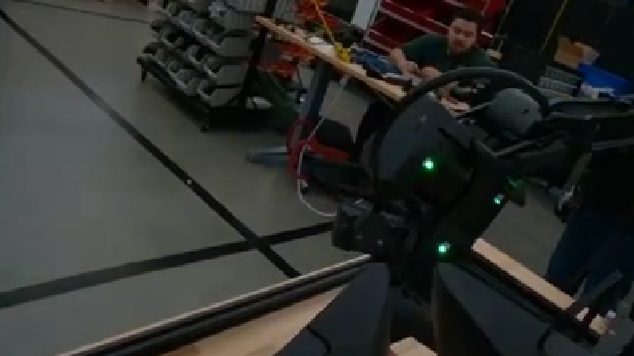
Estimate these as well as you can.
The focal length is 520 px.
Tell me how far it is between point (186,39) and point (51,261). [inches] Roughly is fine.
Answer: about 88 in
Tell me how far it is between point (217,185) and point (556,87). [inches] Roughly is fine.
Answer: about 69 in
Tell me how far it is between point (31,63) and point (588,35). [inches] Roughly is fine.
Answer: about 176 in
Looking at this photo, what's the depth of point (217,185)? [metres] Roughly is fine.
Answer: about 2.83 m
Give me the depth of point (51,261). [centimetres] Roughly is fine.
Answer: about 188 cm
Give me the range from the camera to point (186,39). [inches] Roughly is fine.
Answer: about 147 in
